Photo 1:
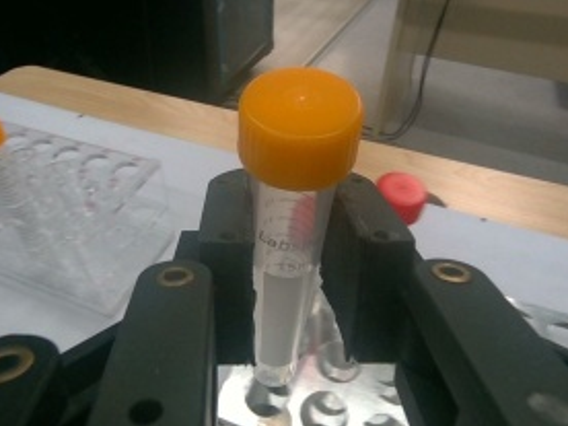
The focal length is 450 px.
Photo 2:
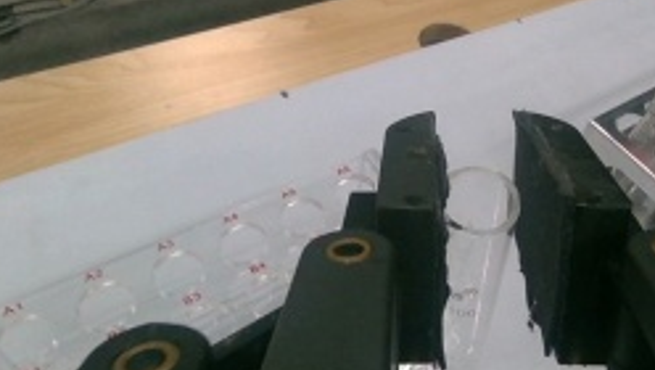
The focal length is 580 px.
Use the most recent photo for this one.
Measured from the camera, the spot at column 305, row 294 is 2.7 inches away.
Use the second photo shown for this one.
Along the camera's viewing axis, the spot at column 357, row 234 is 3.1 inches out.
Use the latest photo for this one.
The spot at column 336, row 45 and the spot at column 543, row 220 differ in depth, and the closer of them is the spot at column 543, row 220.
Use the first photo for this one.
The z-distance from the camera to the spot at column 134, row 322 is 2.4 inches.
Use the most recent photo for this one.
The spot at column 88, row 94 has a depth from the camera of 15.4 inches.
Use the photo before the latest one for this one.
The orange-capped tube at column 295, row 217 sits 3.0 inches from the camera.
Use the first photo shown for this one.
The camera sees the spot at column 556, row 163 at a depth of 65.0 inches.
